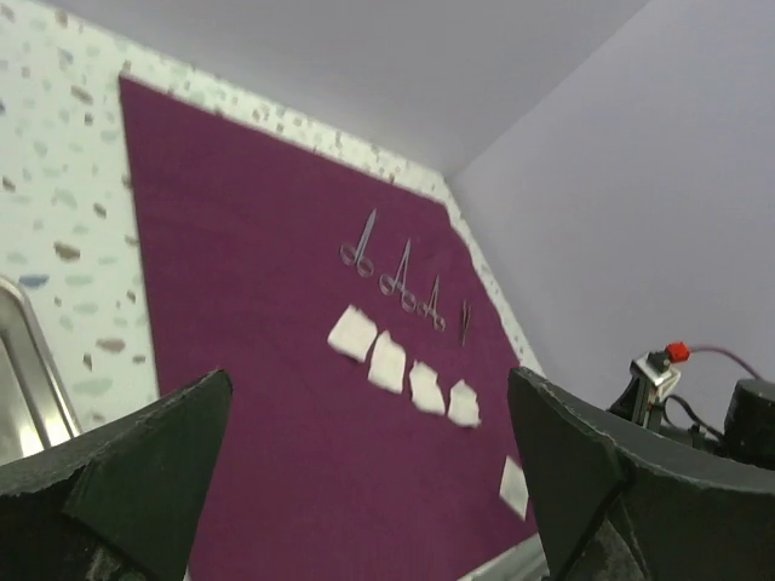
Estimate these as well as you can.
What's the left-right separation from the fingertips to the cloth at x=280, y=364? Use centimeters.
10.4 cm left, approximately.
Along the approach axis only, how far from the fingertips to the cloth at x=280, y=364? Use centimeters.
Close to 17.9 cm.
